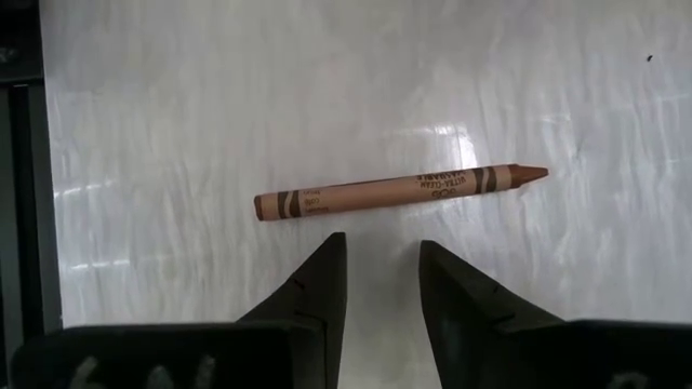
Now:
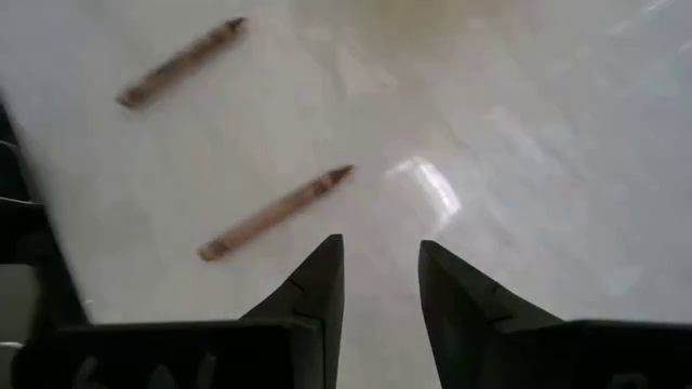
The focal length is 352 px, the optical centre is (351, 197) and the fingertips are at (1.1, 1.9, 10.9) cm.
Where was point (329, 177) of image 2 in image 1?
[508, 172]
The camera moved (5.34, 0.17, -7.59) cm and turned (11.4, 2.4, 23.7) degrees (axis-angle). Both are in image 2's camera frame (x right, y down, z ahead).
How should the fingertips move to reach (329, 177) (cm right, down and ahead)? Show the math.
In image 1: (508, 172)
Lens distortion: small
Corrected for the turn = (508, 172) rotated by (-11.4, -2.4, -23.7) degrees = (481, 184)
Disparity in x = 481 - 329 = 152 px
Pixels from centre = 481 - 351 = 130 px
Depth = (focal length * move right - pixels from centre * move ahead) / disparity = (352 * 5.34 - 130 * (-7.59)) / 152 = (1879.68 - (-986.7)) / 152 = 2866.38 / 152 = 18.9 cm
Right of the camera = (x - centre x) * depth / focal length = (329 - 351) * 18.9 / 352 = -1.2 cm
Down from the camera = (y - centre y) * depth / focal length = (177 - 197) * 18.9 / 352 = -1.1 cm
From the fingertips = (right, down, depth) - fingertips = (-1.2, -1.1, 18.9) - (1.1, 1.9, 10.9) = (-2.3, -3.0, 8.0) cm
Would the fingertips close on that exact spot? no
